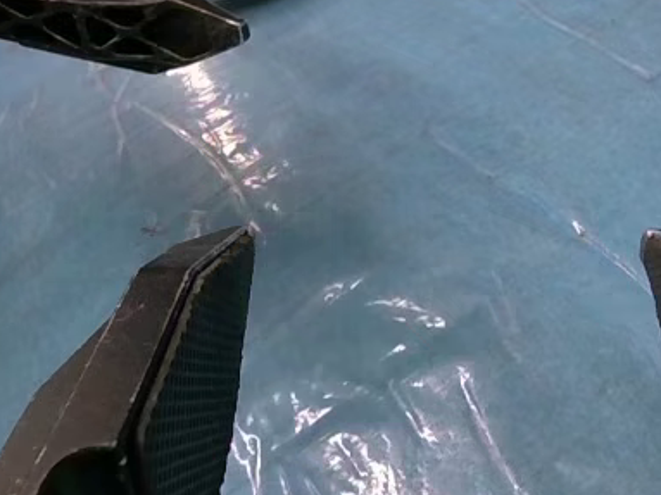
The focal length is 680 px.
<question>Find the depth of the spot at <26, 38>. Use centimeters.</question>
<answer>18.0</answer>
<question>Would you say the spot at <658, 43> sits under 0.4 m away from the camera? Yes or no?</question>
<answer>yes</answer>
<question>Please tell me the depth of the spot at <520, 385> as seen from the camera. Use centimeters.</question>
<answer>16.8</answer>
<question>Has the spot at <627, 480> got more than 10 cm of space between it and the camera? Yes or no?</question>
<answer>yes</answer>
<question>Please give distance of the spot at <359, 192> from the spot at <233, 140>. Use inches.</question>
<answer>3.0</answer>
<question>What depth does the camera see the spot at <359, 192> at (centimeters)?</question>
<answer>23.5</answer>
